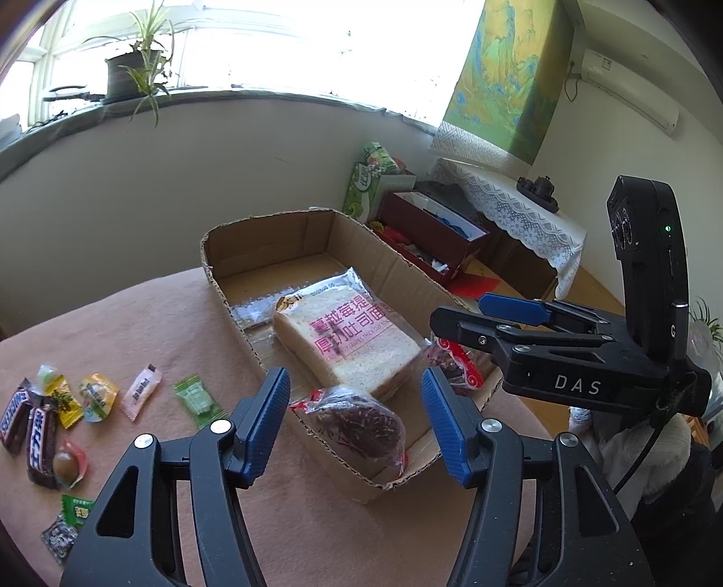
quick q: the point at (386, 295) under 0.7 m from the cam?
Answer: yes
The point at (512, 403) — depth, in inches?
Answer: about 9.4 in
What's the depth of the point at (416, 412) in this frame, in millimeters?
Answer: about 215 mm
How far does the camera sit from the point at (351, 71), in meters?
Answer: about 1.229 m
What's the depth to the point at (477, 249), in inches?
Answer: about 30.8 in
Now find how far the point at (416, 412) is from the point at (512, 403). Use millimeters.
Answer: about 113 mm
